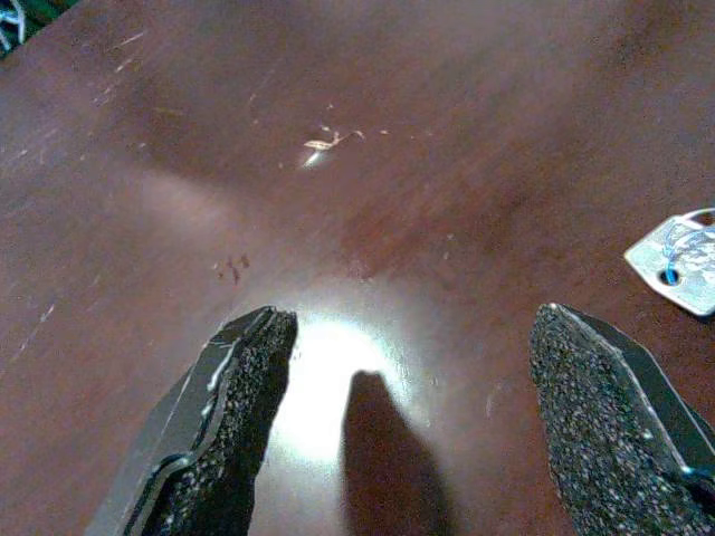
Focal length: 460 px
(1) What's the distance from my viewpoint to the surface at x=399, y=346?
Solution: 0.142 meters, roughly.
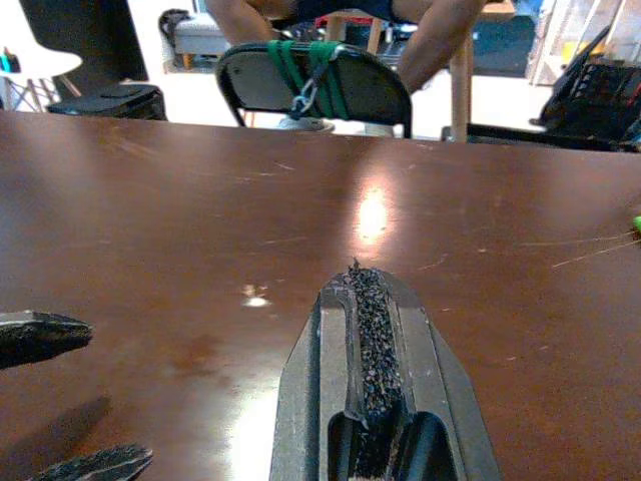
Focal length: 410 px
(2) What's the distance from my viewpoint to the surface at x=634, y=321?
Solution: 0.222 meters, roughly.
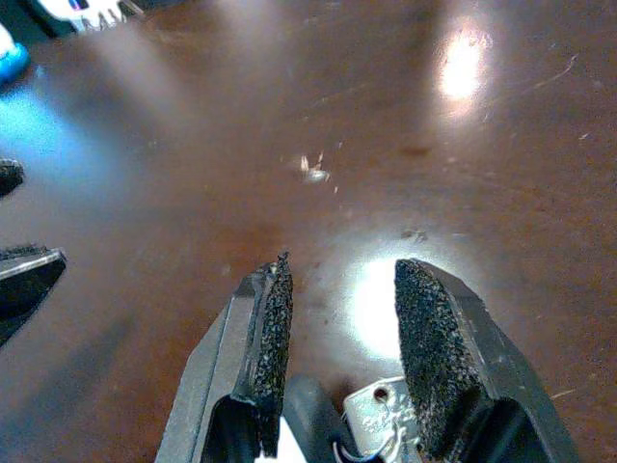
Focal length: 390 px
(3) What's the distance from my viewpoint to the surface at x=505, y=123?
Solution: 0.173 meters, roughly.
